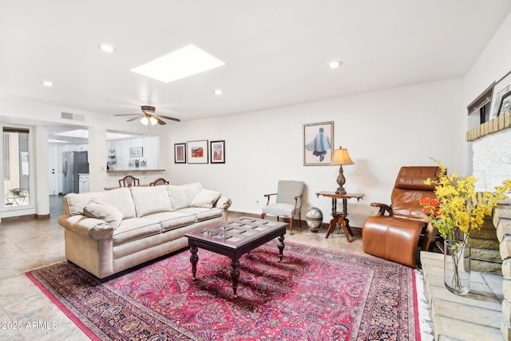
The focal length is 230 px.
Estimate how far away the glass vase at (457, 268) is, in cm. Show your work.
Endpoints: (457, 241), (457, 294)
Real size: about 34.6 cm
Size in the image = 294 - 241 = 53 px
Depth = focal length * real size / size in the image = 230 * 34.6 / 53 = 150.2 cm
